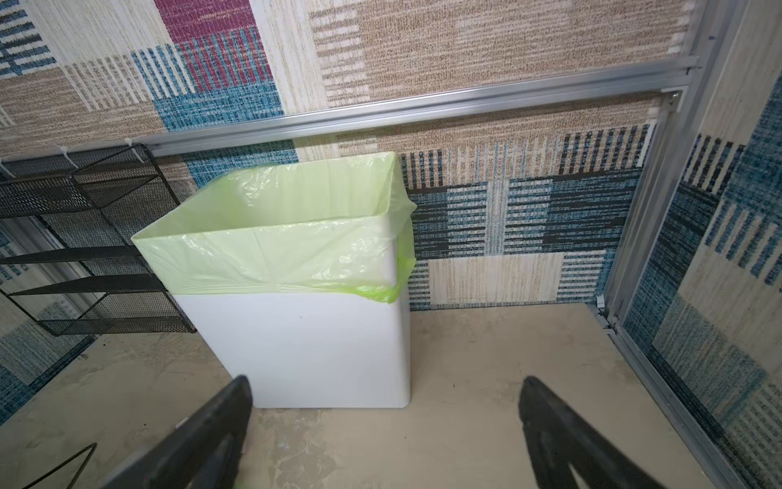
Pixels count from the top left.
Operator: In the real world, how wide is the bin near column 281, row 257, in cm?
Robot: 28.1 cm
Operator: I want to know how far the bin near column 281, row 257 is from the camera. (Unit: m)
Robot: 0.283 m
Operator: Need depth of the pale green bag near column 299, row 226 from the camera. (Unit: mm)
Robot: 264 mm
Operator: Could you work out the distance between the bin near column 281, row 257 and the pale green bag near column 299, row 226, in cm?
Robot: 4.2 cm
